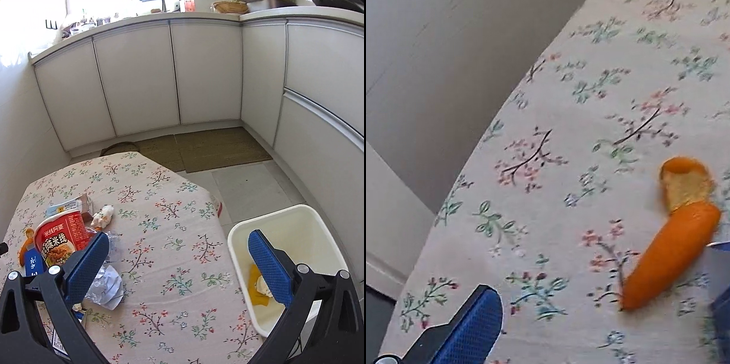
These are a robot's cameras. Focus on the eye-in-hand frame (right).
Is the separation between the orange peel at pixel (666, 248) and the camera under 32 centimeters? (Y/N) Y
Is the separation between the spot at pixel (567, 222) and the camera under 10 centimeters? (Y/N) N
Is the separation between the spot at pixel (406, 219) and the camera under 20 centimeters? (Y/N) N
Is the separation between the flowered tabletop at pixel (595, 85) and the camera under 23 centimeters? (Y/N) N
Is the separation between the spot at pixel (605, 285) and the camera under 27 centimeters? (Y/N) Y
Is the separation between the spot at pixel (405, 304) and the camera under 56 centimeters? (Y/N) Y
